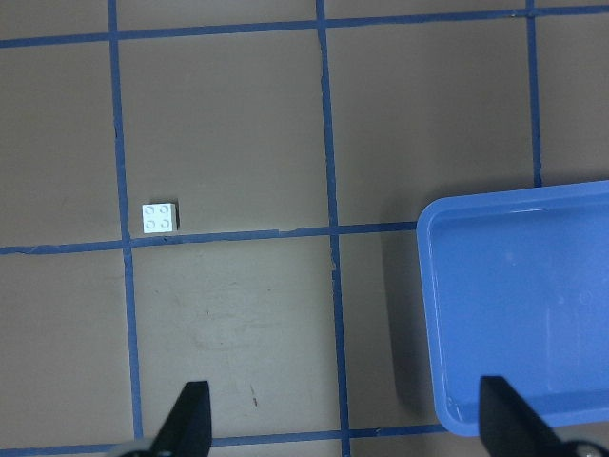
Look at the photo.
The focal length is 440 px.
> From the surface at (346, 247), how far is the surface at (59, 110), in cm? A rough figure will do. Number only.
37
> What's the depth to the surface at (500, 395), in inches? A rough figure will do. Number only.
5
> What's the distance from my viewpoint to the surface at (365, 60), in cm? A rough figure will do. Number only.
51
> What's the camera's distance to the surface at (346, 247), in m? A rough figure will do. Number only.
0.51
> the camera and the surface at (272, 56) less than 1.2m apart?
yes
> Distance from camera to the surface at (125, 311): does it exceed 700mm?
no
